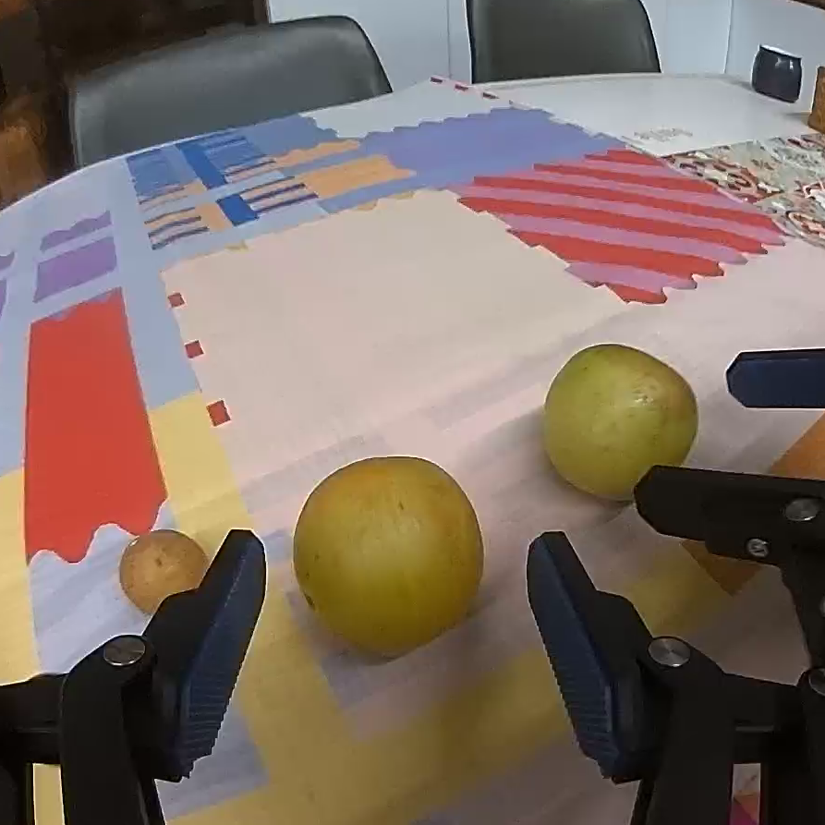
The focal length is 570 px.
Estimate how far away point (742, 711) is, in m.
0.063
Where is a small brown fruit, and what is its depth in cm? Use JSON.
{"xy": [162, 567], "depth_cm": 14.4}
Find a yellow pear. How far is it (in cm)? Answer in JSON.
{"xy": [388, 552], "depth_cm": 12.3}
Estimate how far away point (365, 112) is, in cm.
53.9
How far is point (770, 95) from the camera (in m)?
0.689
